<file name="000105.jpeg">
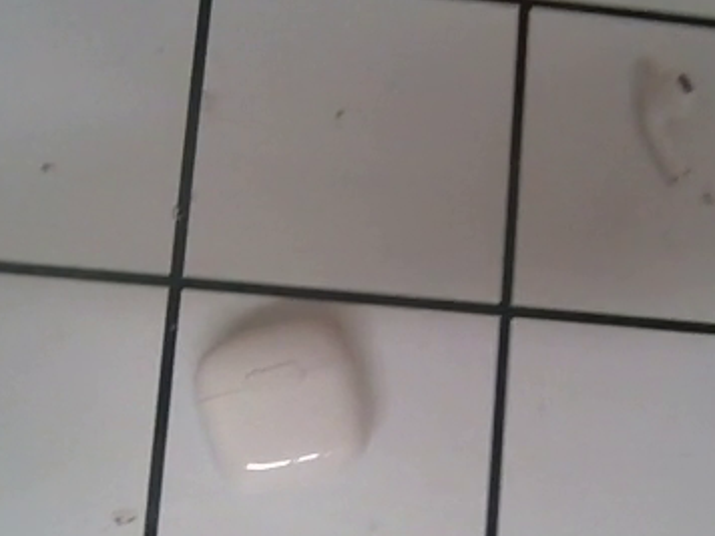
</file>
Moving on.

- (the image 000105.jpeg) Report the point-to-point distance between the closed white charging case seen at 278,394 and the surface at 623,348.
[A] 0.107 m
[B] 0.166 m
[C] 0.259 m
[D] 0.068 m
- A
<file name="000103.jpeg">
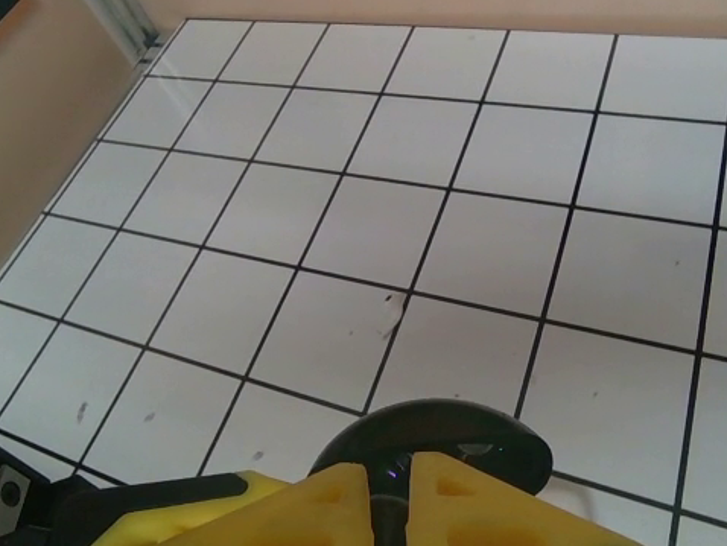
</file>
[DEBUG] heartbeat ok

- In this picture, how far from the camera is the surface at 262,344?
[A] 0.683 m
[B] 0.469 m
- B
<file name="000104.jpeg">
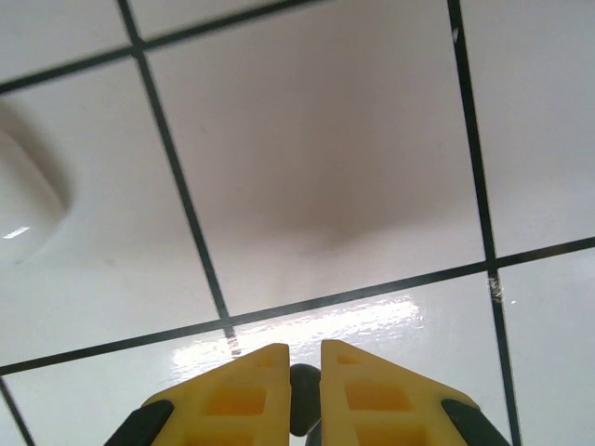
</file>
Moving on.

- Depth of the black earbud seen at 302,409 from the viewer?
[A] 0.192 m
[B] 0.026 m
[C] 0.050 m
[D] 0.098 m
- D
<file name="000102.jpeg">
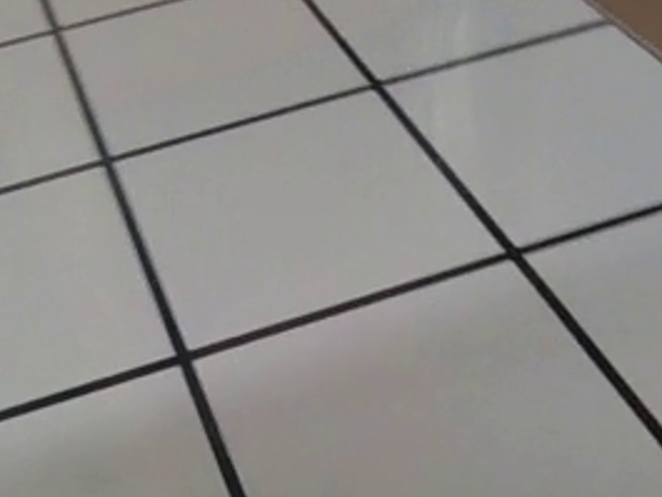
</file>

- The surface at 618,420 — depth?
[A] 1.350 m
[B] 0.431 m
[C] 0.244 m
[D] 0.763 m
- C
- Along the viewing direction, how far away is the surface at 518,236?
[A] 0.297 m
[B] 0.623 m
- A
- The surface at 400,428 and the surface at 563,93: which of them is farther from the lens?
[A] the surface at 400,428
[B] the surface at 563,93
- B
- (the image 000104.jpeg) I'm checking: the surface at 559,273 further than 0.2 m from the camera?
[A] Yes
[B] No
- B
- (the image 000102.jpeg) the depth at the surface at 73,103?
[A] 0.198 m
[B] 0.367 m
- B
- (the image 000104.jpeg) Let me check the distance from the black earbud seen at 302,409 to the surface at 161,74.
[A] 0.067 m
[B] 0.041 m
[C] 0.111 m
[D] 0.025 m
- C
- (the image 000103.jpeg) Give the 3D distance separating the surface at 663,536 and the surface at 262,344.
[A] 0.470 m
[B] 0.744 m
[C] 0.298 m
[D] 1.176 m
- C
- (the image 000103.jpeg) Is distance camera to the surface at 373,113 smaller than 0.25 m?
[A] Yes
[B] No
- B
